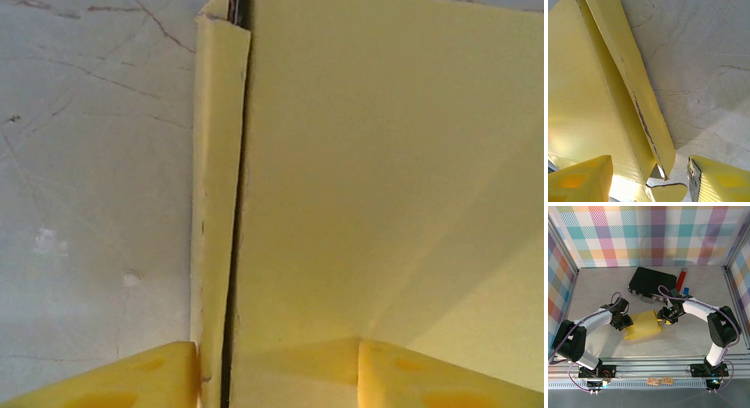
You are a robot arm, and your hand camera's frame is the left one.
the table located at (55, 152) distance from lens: 4 in
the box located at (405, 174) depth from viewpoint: 4 in
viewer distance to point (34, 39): 3 in
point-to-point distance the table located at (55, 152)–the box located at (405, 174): 3 in
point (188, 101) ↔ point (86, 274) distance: 2 in
